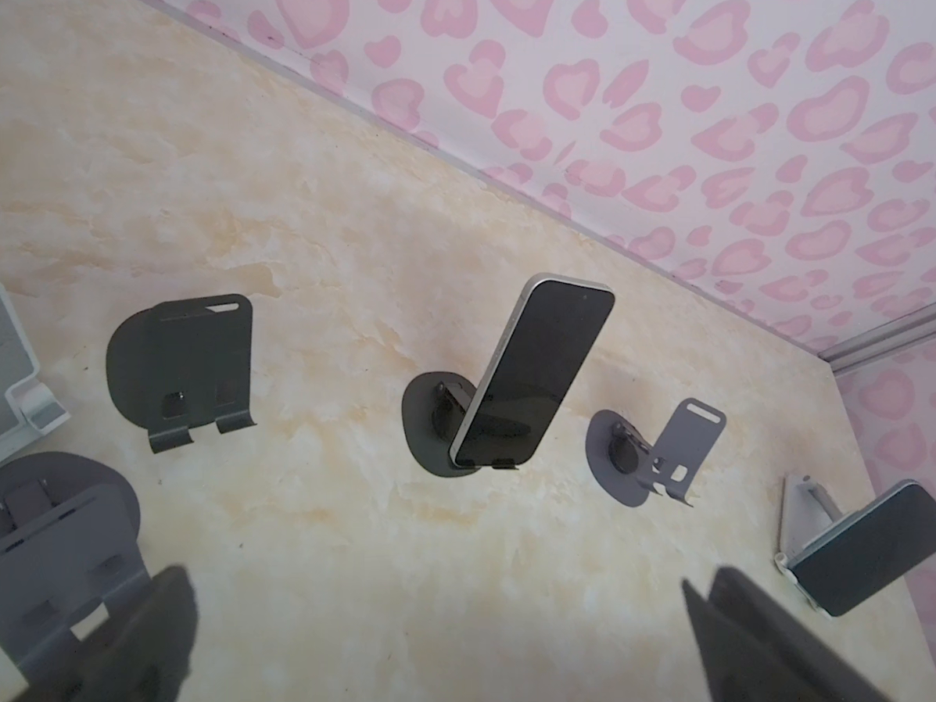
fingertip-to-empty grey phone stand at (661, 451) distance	40.8 cm
